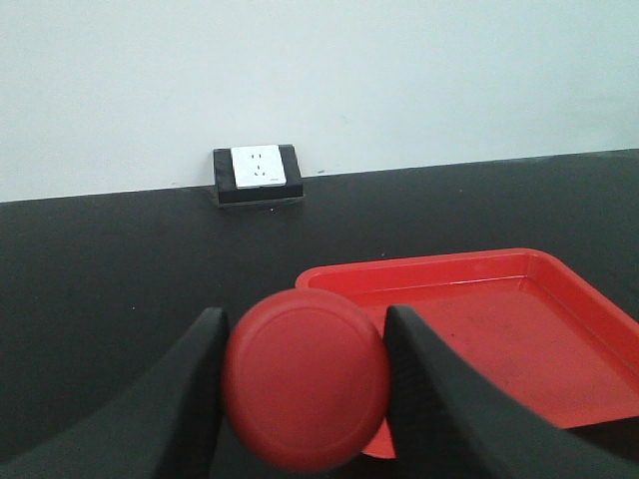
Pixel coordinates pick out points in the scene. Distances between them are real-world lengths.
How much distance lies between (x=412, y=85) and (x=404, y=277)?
0.455 meters

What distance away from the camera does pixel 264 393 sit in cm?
8.0

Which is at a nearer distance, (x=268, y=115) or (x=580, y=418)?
(x=580, y=418)

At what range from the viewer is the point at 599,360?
1.615 feet

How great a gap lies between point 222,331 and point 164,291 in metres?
0.527

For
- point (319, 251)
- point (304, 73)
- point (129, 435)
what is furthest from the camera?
point (304, 73)

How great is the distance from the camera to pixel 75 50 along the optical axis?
758 millimetres

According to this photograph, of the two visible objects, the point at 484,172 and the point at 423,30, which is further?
the point at 484,172

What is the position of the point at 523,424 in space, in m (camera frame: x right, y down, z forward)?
(0.031, 0.030, 0.072)

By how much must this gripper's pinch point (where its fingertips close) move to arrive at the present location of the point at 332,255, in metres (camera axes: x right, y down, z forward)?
(0.033, 0.022, 0.559)

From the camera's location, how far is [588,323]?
1.759 feet

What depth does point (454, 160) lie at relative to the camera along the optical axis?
3.308ft

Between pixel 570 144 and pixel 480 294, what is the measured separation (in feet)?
2.081

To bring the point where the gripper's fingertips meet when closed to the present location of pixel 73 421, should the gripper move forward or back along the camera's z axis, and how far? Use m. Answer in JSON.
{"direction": "forward", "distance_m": 0.310}

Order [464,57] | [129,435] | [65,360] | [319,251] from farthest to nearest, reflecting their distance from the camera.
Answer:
[464,57] → [319,251] → [65,360] → [129,435]

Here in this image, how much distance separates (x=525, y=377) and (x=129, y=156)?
69.1 centimetres

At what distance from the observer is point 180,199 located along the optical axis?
2.787 feet

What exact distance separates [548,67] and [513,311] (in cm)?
61.2

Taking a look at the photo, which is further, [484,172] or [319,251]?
[484,172]

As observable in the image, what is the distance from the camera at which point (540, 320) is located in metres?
0.550

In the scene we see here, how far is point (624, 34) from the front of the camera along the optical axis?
971 mm

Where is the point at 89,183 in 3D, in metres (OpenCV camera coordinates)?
(-0.381, -0.061, 0.857)

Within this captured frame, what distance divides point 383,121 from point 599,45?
45.4cm

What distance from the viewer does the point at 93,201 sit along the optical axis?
2.753 feet

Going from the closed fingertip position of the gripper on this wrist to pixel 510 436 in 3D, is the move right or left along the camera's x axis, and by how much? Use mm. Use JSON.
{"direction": "right", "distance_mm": 28}

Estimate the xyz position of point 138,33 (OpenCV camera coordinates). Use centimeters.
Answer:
(-26.4, -28.7, 76.7)

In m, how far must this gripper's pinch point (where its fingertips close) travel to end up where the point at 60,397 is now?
0.425
